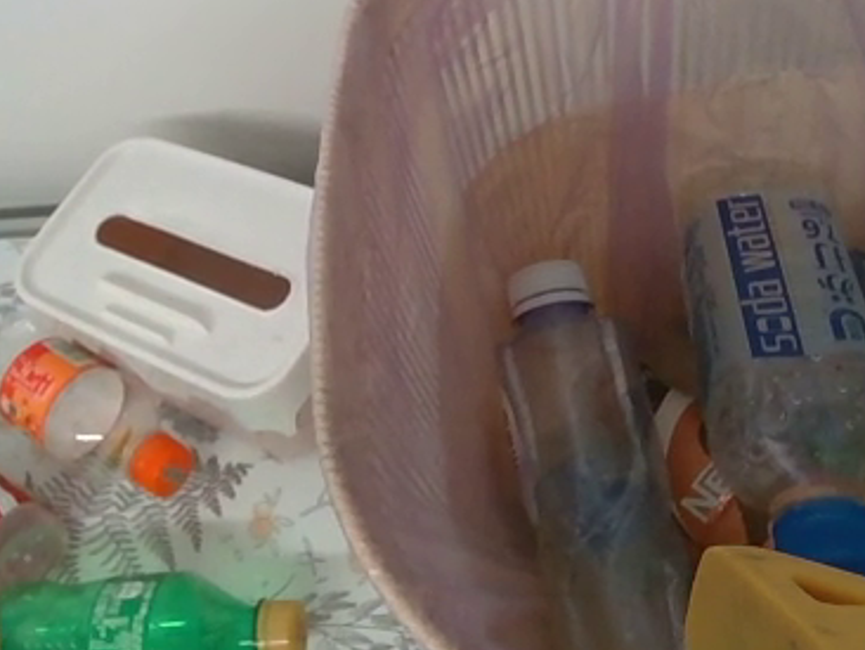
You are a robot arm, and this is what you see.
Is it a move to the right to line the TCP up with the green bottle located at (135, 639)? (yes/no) No
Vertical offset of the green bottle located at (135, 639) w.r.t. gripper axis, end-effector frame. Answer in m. 0.266 m down
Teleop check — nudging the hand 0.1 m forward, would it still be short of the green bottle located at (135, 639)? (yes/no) Yes
